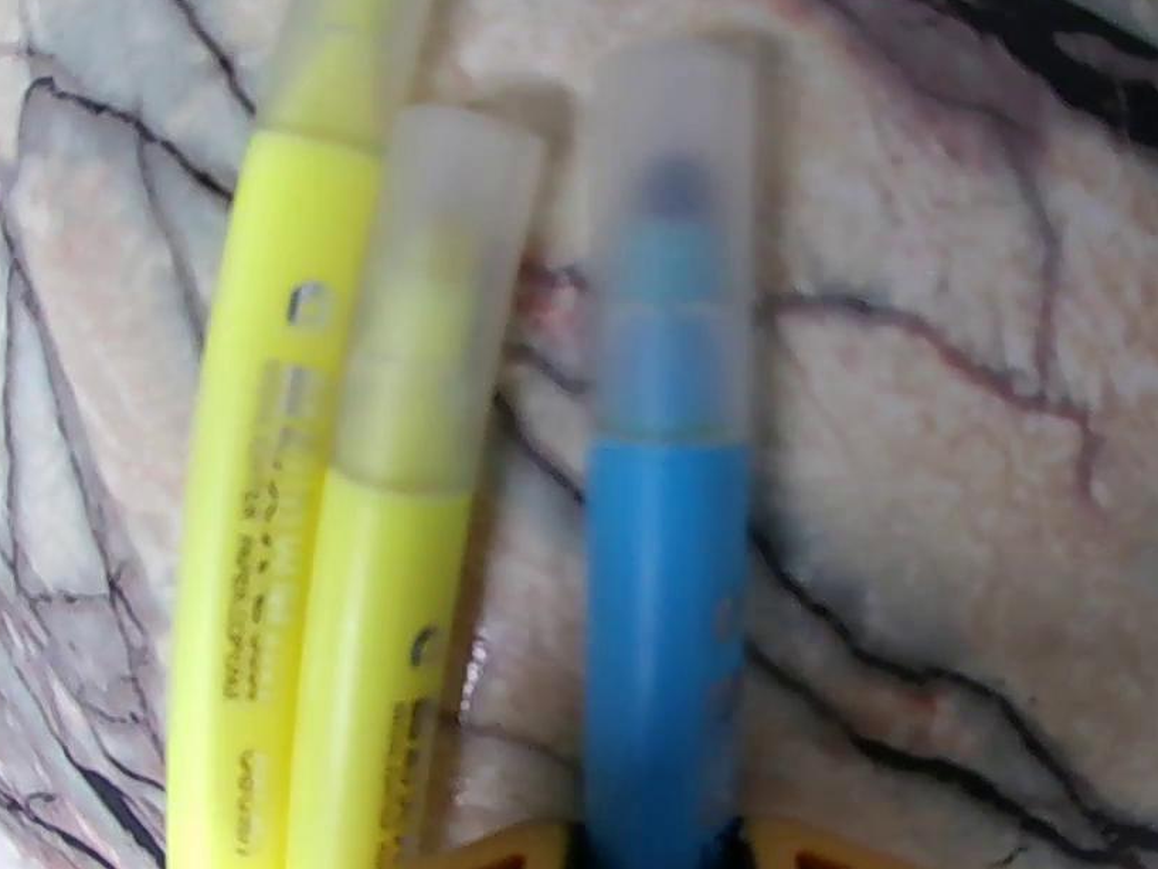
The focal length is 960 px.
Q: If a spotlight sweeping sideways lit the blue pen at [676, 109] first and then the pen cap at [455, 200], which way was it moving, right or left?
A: Left.
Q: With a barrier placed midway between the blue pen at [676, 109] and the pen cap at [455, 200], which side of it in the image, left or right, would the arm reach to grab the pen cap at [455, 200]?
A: Left.
